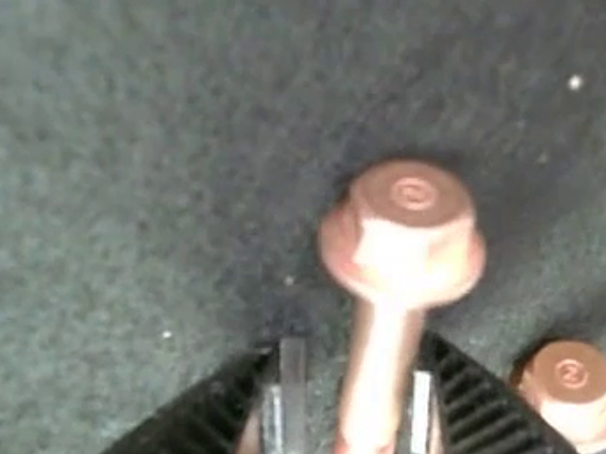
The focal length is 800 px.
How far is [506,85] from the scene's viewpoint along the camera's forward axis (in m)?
0.126

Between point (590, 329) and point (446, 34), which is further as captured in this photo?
point (590, 329)

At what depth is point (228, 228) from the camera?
5.02 inches

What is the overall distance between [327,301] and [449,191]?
0.033m

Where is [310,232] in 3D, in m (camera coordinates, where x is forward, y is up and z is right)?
(0.133, -0.001, 0.001)

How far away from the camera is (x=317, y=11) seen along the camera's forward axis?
0.360 feet

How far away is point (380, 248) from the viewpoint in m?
0.121

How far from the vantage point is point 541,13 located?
0.120m

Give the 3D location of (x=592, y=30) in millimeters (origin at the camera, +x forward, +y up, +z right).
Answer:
(125, 31, 46)

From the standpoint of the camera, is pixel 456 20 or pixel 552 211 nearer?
pixel 456 20

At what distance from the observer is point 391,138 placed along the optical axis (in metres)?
0.126

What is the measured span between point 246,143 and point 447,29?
34mm

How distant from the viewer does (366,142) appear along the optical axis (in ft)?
0.410

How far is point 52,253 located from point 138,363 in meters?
0.028

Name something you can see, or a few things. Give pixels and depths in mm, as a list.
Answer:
- mat (80,105): 108 mm
- copper bolt (396,251): 121 mm

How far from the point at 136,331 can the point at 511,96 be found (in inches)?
2.84

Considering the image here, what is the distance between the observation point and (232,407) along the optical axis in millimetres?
115

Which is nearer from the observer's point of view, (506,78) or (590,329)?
(506,78)
